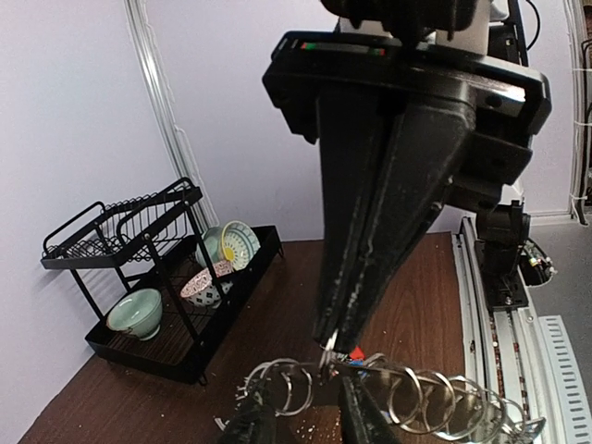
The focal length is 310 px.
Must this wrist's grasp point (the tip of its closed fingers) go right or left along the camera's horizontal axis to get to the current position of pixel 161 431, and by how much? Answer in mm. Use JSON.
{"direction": "left", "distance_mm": 209}

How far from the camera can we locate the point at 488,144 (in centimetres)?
9.2

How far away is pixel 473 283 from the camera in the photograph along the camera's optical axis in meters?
0.48

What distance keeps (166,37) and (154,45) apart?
0.162ft

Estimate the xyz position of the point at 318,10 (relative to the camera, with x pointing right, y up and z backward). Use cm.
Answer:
(2.9, 46.6, -54.5)

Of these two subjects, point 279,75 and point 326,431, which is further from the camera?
point 326,431

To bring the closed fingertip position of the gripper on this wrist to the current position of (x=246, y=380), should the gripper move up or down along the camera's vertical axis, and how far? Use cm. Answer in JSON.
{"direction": "down", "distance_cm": 17.0}

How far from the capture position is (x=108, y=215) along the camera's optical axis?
0.56 meters

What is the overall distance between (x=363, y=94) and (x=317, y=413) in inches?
14.81

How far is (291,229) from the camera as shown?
2.788ft

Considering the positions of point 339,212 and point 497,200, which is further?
point 497,200

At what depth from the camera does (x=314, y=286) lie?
597 mm

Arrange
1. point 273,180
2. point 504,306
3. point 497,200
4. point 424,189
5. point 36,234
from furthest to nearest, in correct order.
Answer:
point 273,180 > point 36,234 > point 504,306 > point 497,200 > point 424,189

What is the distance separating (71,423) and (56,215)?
0.41 metres

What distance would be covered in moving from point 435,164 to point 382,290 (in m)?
0.04

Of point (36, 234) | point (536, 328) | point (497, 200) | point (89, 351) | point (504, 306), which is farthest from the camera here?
point (89, 351)

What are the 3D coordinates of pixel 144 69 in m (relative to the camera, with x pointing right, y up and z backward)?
(-0.449, 0.451, -0.713)

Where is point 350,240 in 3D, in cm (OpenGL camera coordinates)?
(1.2, -0.3, -8.5)

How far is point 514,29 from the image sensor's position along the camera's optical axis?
11.21 inches

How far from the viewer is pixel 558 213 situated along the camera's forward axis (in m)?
0.56

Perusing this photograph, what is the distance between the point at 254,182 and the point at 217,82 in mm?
282

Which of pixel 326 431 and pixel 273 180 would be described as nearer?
pixel 326 431

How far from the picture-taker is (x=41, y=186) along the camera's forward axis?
47.0 centimetres

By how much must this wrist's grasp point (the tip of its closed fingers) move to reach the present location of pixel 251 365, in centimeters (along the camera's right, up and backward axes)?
(-8.5, -15.6, -35.4)

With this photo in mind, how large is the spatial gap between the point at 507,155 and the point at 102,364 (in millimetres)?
702

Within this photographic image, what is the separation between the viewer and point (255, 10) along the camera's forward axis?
1.902 ft

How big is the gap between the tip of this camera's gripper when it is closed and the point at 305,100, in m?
0.10
